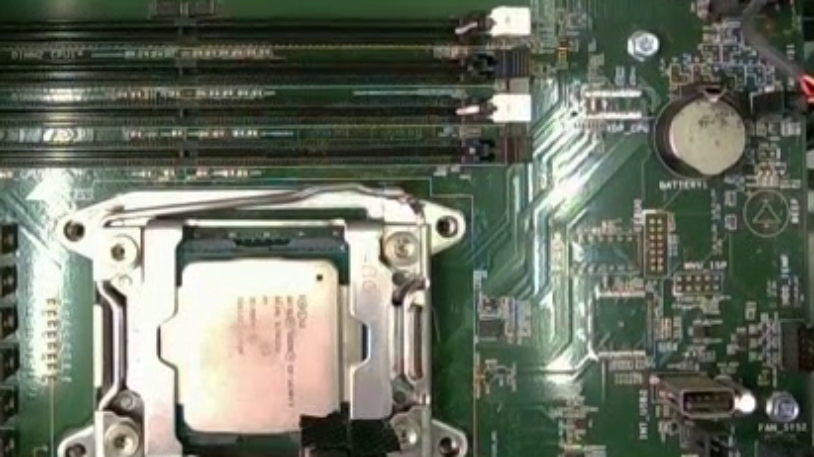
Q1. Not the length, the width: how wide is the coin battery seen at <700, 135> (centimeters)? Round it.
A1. 2

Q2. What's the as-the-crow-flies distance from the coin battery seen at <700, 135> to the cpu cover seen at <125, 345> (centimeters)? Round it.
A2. 15

